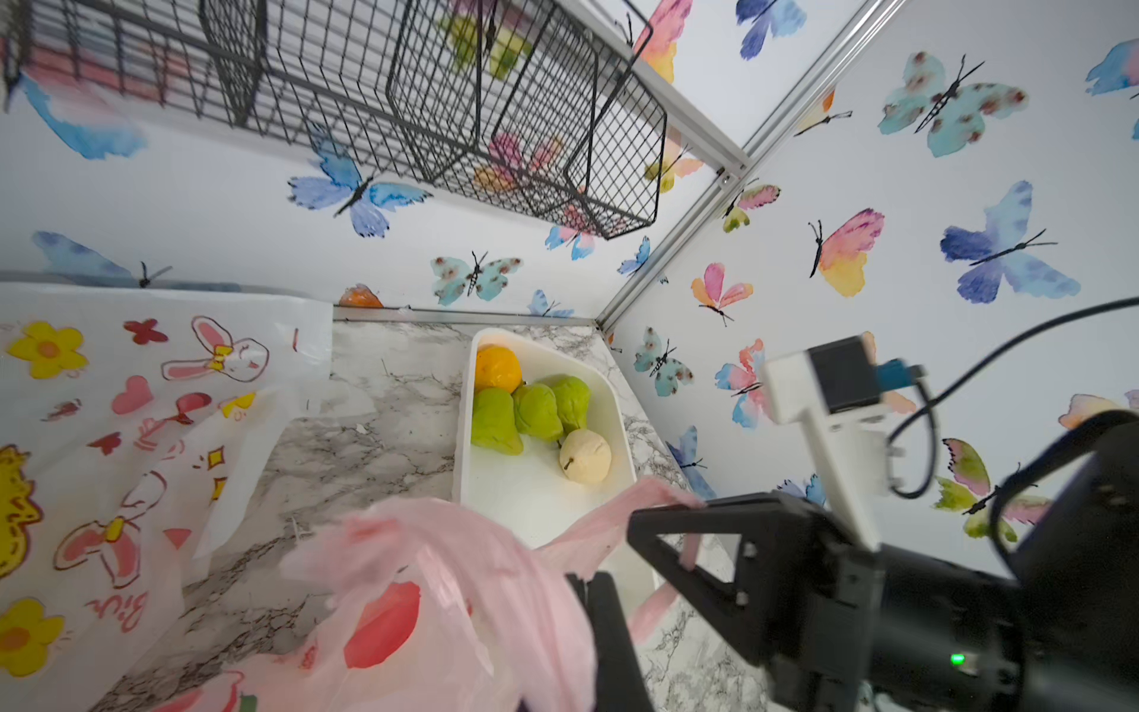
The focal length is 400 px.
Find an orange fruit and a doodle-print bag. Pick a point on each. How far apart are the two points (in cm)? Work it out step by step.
Orange fruit: pixel (496, 369), depth ≈ 52.1 cm
Doodle-print bag: pixel (123, 431), depth ≈ 26.4 cm
Offset in the image plane ≈ 20.1 cm
Depth offset = 52.1 - 26.4 = 25.7 cm
Total distance = √(offset in the image plane² + depth offset²) = √(20.1² + 25.7²) = 32.6 cm
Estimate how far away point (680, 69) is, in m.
0.508
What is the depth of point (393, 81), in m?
0.352
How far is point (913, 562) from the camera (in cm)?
15.9
